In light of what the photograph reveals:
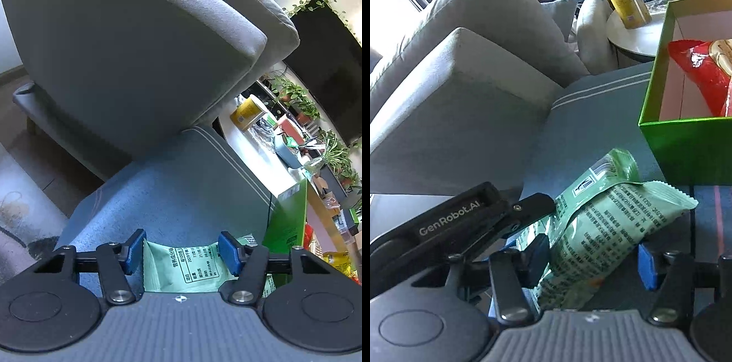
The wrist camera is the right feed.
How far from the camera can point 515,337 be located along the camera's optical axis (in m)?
0.050

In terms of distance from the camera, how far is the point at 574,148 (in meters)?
0.250

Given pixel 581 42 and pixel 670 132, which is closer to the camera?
pixel 670 132

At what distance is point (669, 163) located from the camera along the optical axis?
14.6 cm

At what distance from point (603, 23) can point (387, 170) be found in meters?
0.615

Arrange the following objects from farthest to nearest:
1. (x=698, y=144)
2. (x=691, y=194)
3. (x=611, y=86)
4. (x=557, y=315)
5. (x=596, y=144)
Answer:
(x=611, y=86) → (x=596, y=144) → (x=691, y=194) → (x=698, y=144) → (x=557, y=315)

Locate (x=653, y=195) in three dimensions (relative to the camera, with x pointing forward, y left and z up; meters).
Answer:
(0.109, -0.046, -0.007)

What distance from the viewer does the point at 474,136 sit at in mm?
340

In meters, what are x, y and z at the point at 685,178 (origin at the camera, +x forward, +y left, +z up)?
(0.153, -0.088, 0.002)

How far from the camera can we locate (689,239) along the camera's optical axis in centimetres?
13.8

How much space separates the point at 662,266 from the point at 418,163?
41.6cm

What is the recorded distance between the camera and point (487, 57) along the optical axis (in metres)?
0.248

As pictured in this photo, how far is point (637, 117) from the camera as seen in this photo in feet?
0.729

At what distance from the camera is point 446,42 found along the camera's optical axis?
0.224 m

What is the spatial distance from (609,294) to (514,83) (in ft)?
0.789

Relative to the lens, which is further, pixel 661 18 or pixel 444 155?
pixel 661 18

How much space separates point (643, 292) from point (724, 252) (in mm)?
55

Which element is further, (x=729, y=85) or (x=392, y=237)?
(x=729, y=85)

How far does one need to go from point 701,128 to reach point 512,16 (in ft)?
0.912

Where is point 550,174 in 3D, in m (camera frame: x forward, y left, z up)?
(0.251, 0.001, 0.006)

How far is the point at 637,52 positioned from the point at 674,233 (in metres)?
0.442

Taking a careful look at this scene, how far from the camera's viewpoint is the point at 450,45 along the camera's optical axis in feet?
0.717

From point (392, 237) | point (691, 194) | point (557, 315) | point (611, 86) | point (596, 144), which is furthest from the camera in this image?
point (611, 86)
